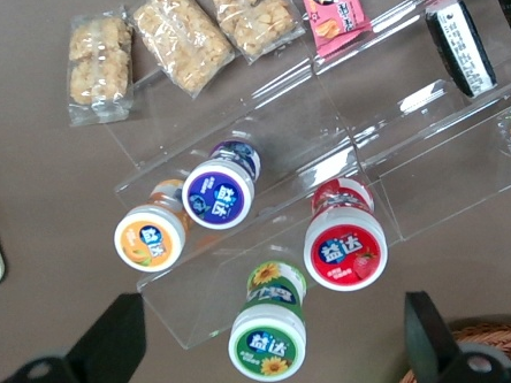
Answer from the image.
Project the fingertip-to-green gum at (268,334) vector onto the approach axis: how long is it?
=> 5.5 in
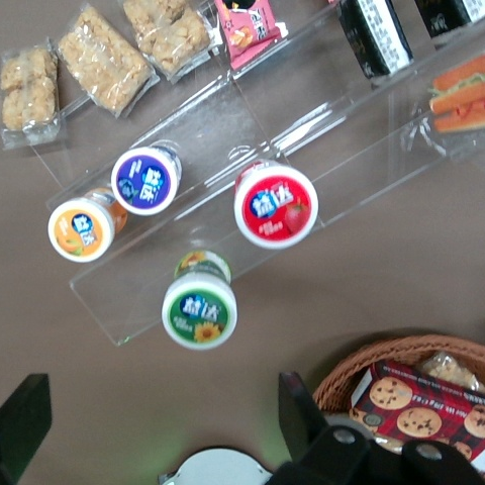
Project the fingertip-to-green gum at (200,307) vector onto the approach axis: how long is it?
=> 4.9 in
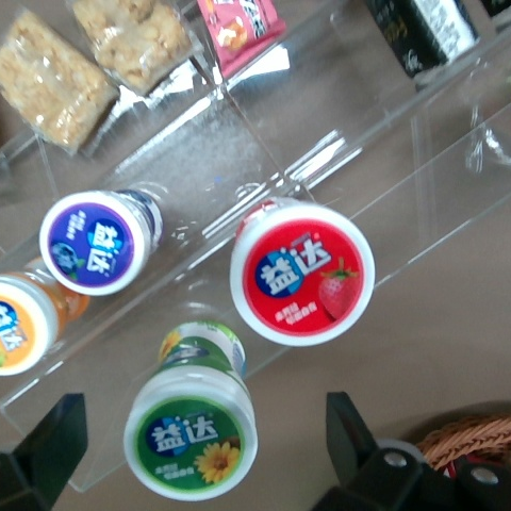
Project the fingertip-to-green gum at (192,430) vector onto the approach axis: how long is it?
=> 0.3 in
